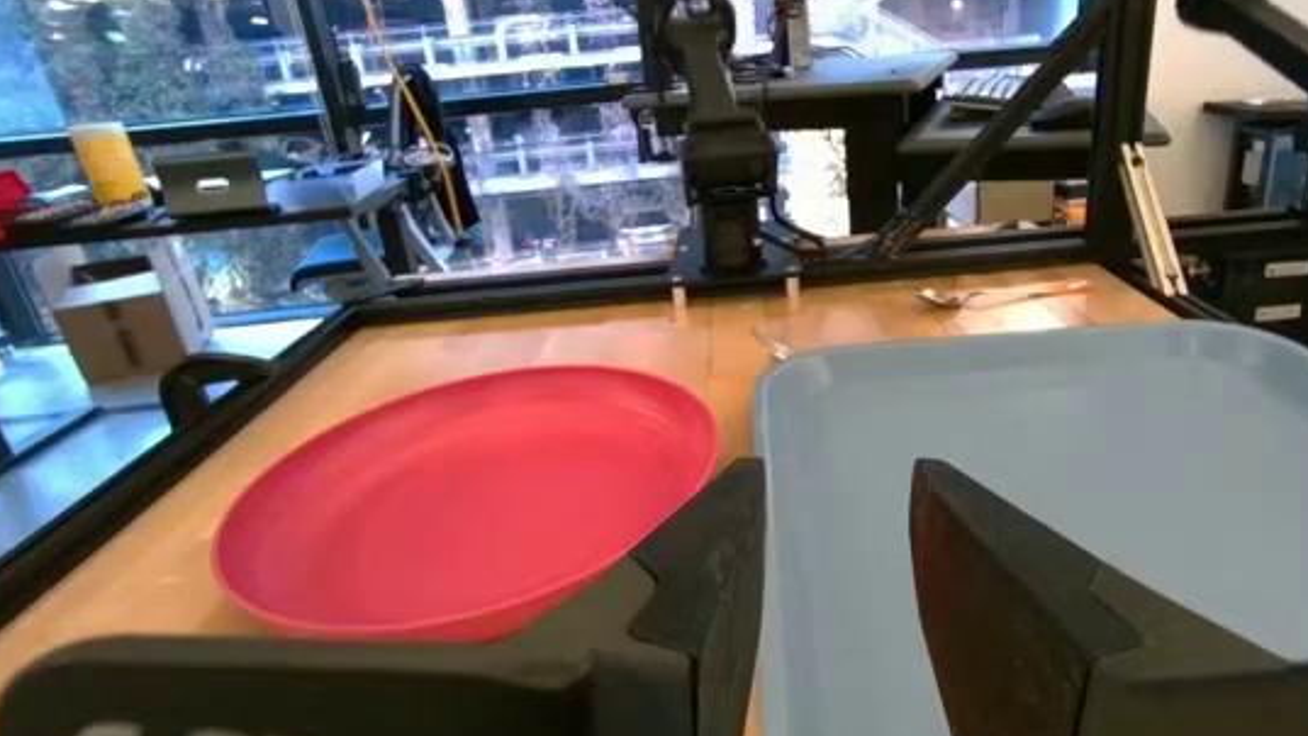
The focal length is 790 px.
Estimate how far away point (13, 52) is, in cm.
267.8
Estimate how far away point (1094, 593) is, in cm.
6.7
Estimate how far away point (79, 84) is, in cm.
272.6
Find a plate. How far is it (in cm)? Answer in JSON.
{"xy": [466, 505], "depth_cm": 44.1}
